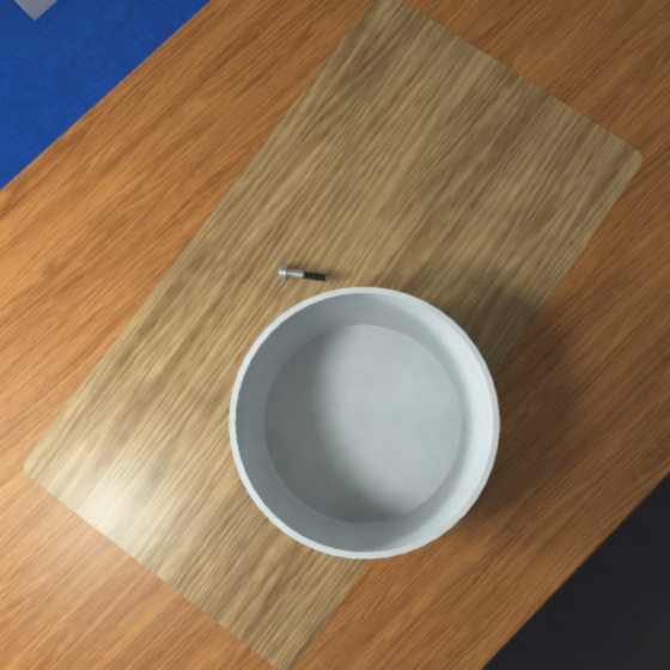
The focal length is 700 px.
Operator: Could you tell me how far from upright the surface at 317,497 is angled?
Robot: 90°.
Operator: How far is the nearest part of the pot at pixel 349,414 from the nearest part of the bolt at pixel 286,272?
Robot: 1.5 inches.
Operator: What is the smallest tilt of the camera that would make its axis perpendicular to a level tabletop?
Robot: 8°.
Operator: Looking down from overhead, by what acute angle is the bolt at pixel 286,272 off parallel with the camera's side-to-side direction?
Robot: 9°.
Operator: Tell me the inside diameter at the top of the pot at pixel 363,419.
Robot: 7.6 inches.
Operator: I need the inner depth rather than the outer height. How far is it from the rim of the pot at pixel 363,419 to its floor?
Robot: 4.2 inches.
